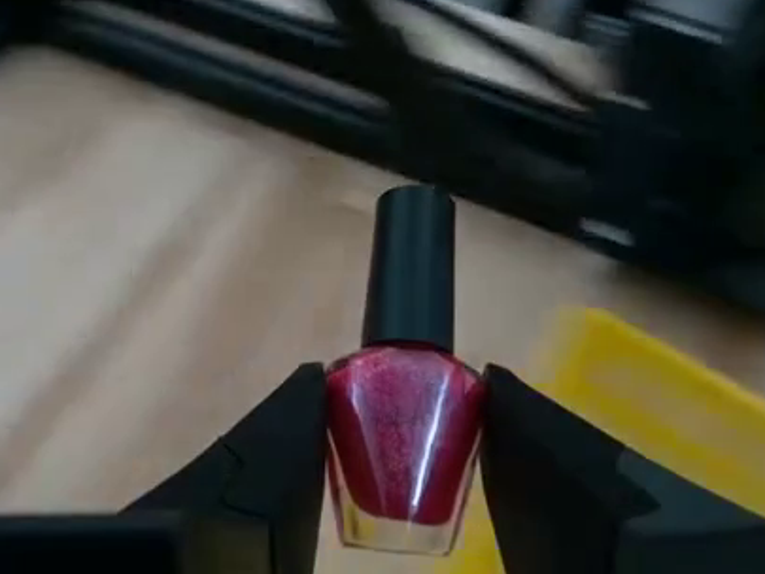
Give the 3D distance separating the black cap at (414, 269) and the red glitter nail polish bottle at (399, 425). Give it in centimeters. Roughly 2.8 centimeters.
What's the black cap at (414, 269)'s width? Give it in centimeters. Roughly 1.5 centimeters.
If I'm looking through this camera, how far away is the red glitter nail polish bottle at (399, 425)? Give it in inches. Roughly 3.6 inches.
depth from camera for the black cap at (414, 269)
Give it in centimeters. Roughly 10.6 centimeters.
